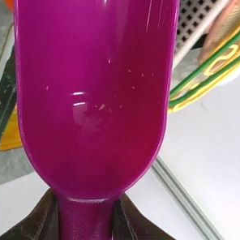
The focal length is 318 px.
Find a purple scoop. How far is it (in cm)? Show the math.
Pixel: (92, 76)
Edges: (25, 147), (159, 149)
Apparent size = √((159 - 25)² + (149 - 147)²) = 134 px
True size ≈ 5.2 cm
Distance from the camera = focal length · true size / apparent size = 318 · 5.2 / 134 = 12.3 cm
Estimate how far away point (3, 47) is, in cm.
35.5
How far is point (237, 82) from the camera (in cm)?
63.0
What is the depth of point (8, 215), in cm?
63.6
